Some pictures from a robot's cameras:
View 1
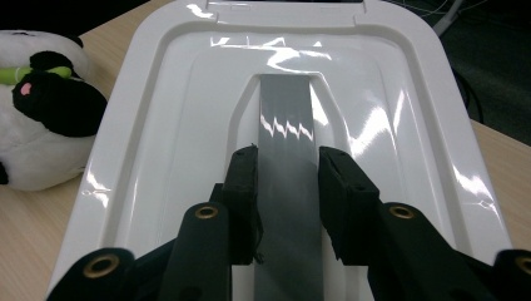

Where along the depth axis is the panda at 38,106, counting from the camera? The panda at 38,106 sits about 24.4 centimeters away.
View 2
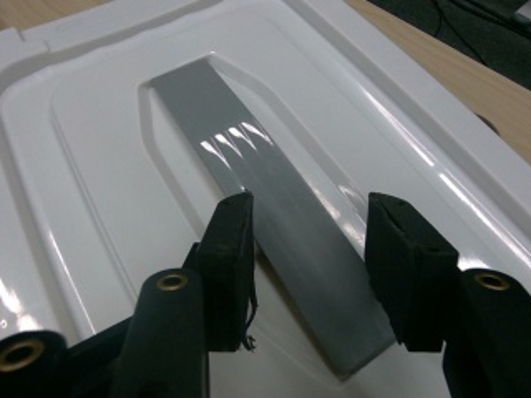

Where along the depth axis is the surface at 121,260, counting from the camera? 16.5 centimeters, roughly.
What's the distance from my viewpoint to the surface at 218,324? Around 7.8 centimeters.
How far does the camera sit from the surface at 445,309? Roughly 7.4 centimeters.
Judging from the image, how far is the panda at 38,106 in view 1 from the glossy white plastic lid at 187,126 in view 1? Around 16.6 centimeters.
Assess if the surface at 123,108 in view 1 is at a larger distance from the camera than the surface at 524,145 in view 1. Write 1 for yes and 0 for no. 0
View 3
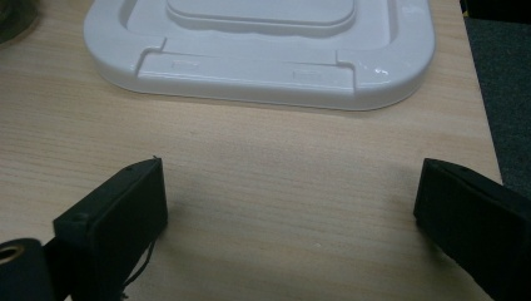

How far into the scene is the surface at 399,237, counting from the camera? Somewhere near 9.6 centimeters.
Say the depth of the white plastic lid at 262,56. About 12.7 centimeters.
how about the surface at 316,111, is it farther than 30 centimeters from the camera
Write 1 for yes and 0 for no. 0
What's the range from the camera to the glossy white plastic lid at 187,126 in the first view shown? 18.2 centimeters from the camera.
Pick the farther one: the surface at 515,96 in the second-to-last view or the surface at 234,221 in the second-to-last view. The farther one is the surface at 515,96 in the second-to-last view.
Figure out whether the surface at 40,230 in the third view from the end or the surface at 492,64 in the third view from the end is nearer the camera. The surface at 40,230 in the third view from the end, I think.
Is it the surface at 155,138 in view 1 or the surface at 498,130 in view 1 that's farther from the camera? The surface at 498,130 in view 1 is the more distant one.
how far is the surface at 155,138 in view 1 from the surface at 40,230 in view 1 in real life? The distance is about 23.6 centimeters.
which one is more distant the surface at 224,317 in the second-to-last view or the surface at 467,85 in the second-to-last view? The surface at 467,85 in the second-to-last view is deeper.
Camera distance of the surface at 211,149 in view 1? The camera is 17.4 centimeters from the surface at 211,149 in view 1.
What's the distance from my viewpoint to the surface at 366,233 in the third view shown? Roughly 9.6 centimeters.
